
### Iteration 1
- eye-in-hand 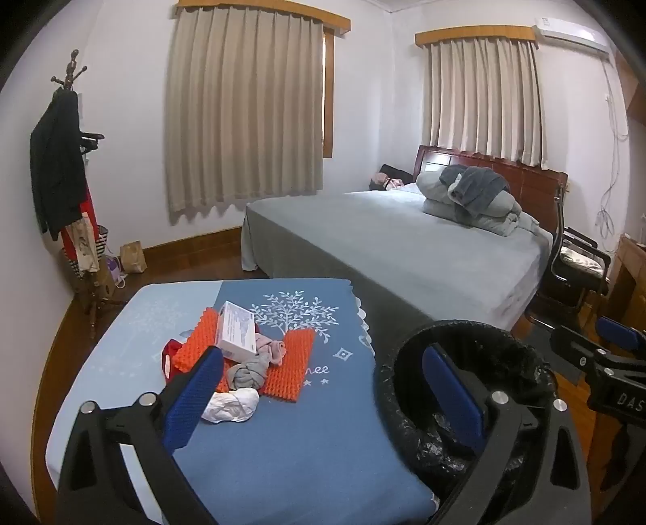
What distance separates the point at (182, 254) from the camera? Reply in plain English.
The camera is 2.02 meters from the point at (182, 254).

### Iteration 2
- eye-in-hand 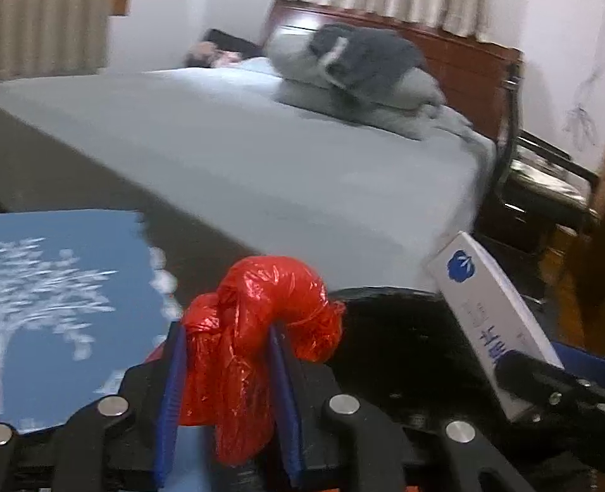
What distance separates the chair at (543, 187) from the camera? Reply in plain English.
Close to 1.33 meters.
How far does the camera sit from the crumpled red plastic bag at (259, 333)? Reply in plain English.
I'd say 0.12 meters.
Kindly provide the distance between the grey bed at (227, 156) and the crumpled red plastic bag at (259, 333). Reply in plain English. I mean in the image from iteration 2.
It's about 0.75 meters.
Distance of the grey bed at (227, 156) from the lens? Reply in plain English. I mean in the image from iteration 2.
I'd estimate 0.82 meters.

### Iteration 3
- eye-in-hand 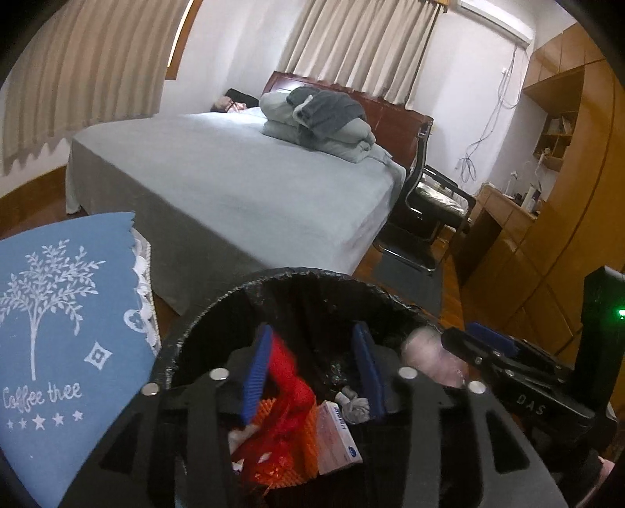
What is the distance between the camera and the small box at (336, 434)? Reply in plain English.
That's 0.25 meters.
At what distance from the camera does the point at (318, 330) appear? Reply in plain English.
0.34 meters or so.
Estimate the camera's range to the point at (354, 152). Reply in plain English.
1.30 meters from the camera.

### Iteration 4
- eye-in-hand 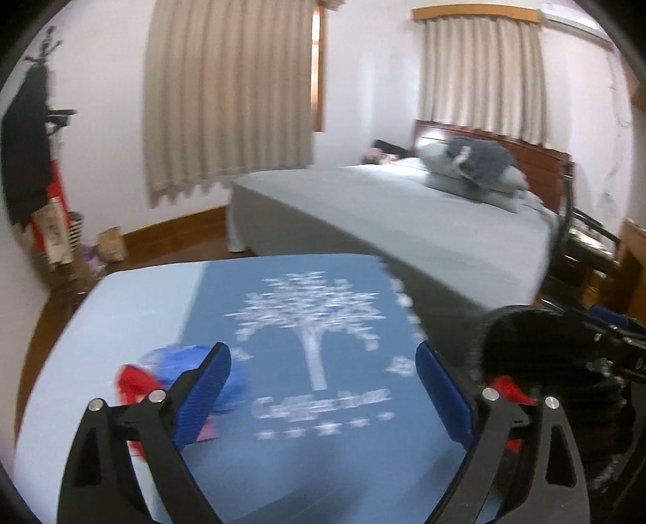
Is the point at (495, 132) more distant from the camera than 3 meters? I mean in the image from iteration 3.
No.

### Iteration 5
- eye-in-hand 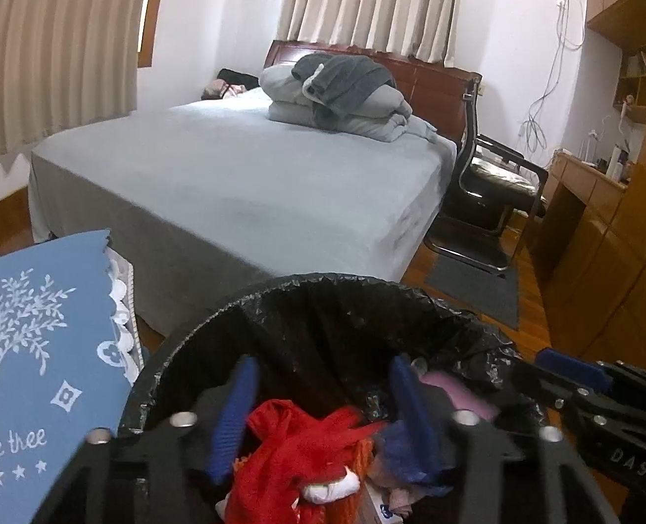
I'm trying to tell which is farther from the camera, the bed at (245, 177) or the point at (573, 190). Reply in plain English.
The point at (573, 190) is the more distant one.
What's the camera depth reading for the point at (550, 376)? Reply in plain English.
0.12 meters, roughly.
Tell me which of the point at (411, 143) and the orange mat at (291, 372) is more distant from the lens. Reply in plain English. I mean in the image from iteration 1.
The point at (411, 143) is the more distant one.
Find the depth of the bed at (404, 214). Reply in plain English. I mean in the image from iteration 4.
That's 0.87 meters.
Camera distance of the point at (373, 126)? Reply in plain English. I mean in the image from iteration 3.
It's roughly 1.89 meters from the lens.
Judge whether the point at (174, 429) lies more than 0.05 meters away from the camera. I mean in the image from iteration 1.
Yes.
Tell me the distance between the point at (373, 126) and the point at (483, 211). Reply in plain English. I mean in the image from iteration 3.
roughly 1.25 meters
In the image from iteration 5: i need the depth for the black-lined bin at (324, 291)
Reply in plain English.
It's about 0.30 meters away.
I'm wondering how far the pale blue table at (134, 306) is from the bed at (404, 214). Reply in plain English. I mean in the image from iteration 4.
Around 0.87 meters, point to point.
